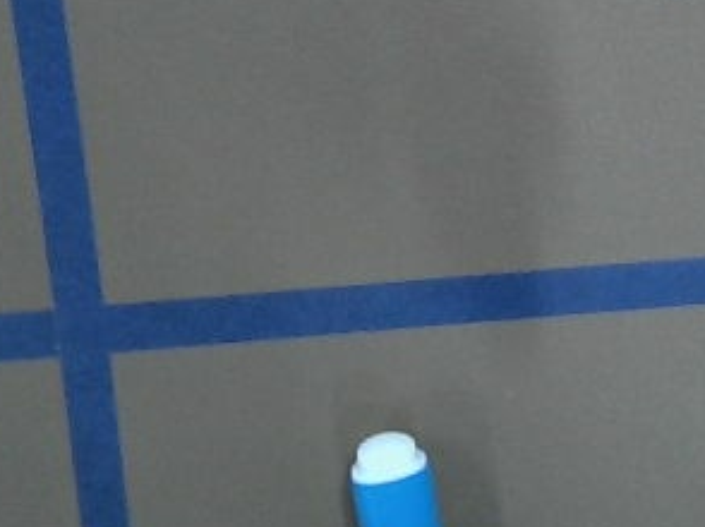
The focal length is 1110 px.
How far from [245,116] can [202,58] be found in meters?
0.014

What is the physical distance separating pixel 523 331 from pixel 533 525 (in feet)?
0.137

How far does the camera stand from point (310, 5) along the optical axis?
8.66 inches

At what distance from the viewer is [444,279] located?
0.228m

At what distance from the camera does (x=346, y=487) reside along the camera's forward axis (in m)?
0.237

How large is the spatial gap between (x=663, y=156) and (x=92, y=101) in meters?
0.116

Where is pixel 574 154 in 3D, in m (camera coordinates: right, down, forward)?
(0.045, -0.022, 0.221)

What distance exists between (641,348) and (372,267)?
0.191ft

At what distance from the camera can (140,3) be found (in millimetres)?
222

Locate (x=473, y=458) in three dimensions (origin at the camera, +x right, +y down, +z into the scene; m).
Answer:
(0.025, 0.041, 0.234)

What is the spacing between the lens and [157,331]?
0.233 metres

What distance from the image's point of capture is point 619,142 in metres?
0.220

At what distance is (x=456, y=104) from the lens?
221mm

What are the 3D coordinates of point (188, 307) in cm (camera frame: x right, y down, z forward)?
(-3.3, 0.9, 23.2)

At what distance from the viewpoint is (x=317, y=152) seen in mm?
225

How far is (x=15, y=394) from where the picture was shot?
23.7 centimetres

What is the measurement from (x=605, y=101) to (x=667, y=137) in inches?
0.58

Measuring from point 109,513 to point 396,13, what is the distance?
0.119 m
